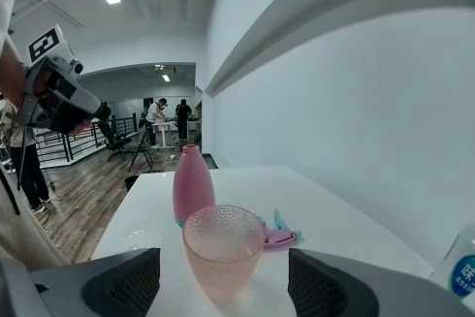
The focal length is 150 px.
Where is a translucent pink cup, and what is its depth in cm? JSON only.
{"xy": [222, 237], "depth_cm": 16.3}
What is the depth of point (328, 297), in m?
0.041
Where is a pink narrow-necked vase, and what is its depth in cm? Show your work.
Location: (192, 194)
Endpoints: (174, 186), (212, 186)
Size in pixels = 212 - 174 = 38 px
Real size ~ 6.7 cm
Distance from the camera = focal length * real size / size in pixels = 150 * 6.7 / 38 = 26.4 cm
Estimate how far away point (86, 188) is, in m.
1.875
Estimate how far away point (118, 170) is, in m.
2.596
